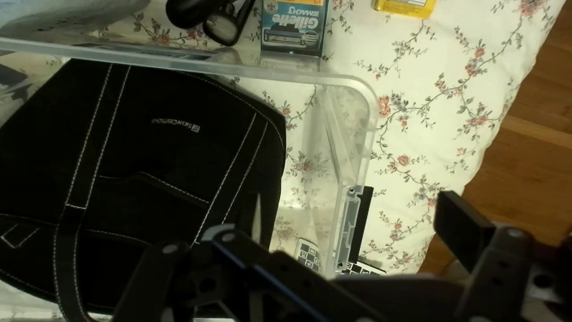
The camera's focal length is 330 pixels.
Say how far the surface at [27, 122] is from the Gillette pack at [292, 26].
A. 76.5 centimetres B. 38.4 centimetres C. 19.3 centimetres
B.
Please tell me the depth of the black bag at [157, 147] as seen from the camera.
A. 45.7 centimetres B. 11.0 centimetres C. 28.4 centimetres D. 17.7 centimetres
A.
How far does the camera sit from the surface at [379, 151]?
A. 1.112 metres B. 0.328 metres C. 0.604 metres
C.
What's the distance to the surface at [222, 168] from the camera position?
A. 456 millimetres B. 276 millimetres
A.
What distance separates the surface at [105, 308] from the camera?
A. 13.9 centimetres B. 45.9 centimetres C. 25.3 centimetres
B.
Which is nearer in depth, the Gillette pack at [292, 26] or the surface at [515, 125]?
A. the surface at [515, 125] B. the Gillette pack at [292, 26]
B.
